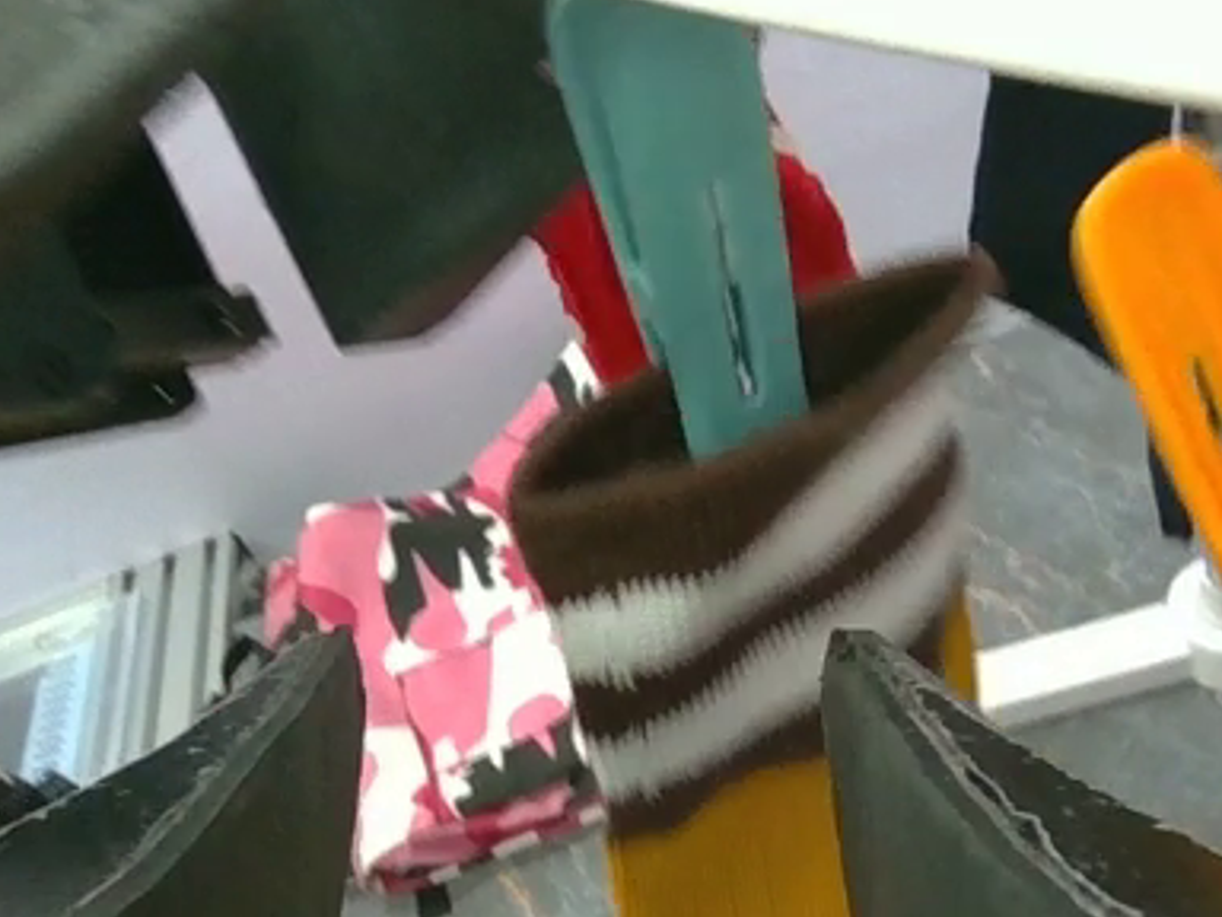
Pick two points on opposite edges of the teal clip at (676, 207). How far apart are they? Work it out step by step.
Physical span ≈ 2.0 cm
Opposite edges: (607, 229), (774, 176)
Apparent span = √((774 − 607)² + (229 − 176)²) = 175 px
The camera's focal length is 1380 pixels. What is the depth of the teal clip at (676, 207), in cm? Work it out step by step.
Distance from the camera = focal length × physical span / apparent span = 1380 × 2.0 / 175 = 15.8 cm
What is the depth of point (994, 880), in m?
0.091
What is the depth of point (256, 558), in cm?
91.4
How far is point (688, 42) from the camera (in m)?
0.149
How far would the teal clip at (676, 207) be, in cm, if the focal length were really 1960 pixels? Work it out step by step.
Distance from the camera = focal length × physical span / apparent span = 1960 × 2.0 / 175 = 22.4 cm
